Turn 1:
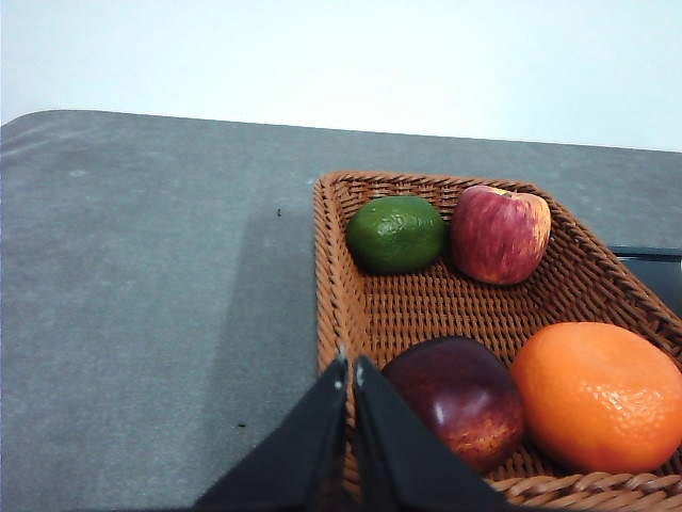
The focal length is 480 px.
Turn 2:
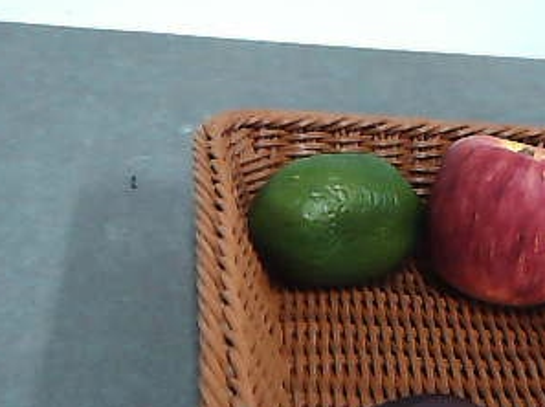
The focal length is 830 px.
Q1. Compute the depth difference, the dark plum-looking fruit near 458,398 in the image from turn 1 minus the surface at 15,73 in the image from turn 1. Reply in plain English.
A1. Approximately -45.5cm.

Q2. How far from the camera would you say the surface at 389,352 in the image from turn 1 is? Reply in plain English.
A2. Its depth is about 29.7cm.

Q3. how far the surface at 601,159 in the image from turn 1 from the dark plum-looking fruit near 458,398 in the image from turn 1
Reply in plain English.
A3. Estimated: 64.2cm.

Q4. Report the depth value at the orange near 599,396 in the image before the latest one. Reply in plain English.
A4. Estimated at 20.8cm.

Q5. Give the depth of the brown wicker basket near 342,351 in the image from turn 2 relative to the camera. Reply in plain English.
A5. Looks like 33.1cm.

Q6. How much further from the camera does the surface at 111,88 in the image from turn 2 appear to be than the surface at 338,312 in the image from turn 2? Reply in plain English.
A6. By about 24.2cm.

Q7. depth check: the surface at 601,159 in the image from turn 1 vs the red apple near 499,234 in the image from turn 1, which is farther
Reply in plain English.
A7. My answer is the surface at 601,159 in the image from turn 1.

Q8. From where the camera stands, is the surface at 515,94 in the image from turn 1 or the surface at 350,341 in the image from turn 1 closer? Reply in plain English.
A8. Looks like the surface at 350,341 in the image from turn 1.

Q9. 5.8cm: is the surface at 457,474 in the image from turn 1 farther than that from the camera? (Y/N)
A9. Y

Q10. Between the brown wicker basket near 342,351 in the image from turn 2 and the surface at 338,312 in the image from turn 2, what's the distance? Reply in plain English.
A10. I get 2.7cm.

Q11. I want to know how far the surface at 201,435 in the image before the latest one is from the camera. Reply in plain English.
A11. 24.8cm, roughly.

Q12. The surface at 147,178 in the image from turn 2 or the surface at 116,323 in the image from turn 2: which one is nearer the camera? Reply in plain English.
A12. The surface at 116,323 in the image from turn 2 is closer.

